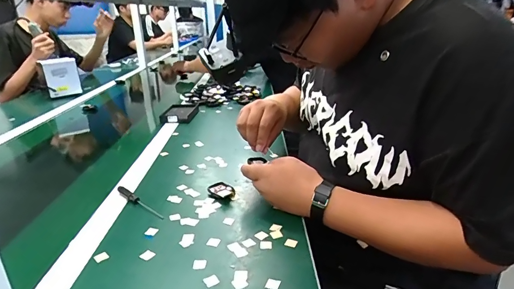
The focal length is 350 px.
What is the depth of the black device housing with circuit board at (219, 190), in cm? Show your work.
Opposite edges: (207, 190), (235, 190)
Real size ~ 5.0 cm
Size in the image = 235 - 207 = 28 px
Depth = focal length * real size / size in the image = 350 * 5.0 / 28 = 62.5 cm
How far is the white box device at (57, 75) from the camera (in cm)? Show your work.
Opposite edges: (55, 58), (65, 96)
Real size ~ 15.9 cm
Size in the image = sqrt((65 - 55)**2 + (96 - 58)**2) = 39 px
Depth = focal length * real size / size in the image = 350 * 15.9 / 39 = 142.7 cm
